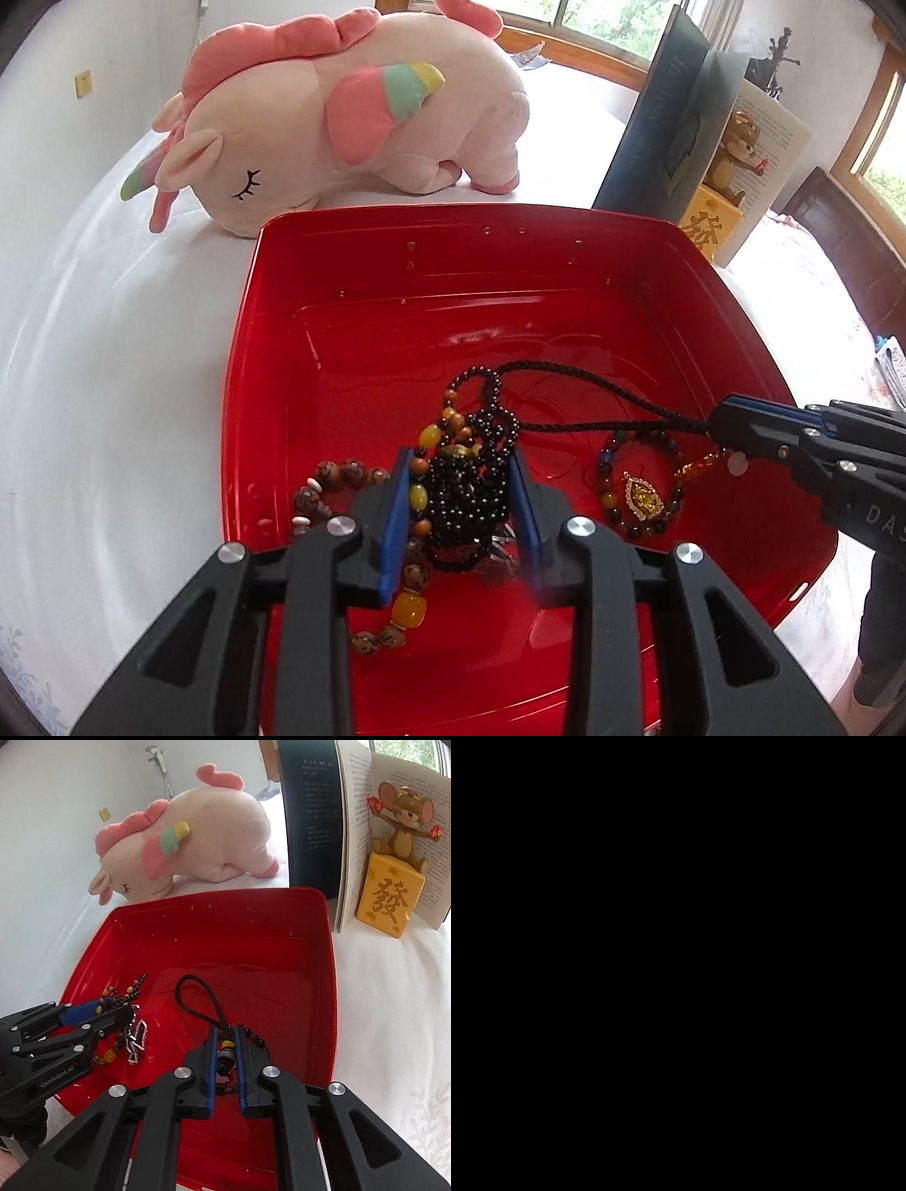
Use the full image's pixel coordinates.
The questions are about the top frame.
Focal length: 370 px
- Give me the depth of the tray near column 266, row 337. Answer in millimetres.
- 147 millimetres
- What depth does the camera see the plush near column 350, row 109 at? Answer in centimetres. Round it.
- 16 centimetres
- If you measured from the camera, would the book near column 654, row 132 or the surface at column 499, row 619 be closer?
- the surface at column 499, row 619
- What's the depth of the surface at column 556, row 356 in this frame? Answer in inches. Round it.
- 8 inches
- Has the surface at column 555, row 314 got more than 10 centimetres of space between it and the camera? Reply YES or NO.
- YES
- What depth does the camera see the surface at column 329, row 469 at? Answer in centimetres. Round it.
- 14 centimetres
